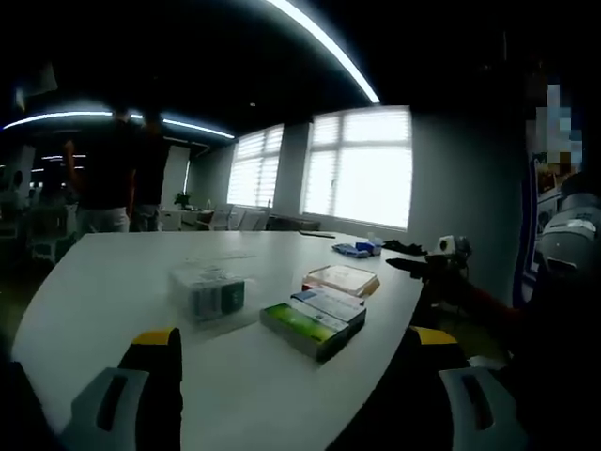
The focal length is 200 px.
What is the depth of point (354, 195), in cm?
275.8
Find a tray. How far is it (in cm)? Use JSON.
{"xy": [340, 279], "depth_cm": 54.2}
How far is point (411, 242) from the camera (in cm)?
221.6
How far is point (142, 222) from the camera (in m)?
1.271
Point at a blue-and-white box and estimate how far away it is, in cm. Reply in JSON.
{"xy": [329, 305], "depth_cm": 34.1}
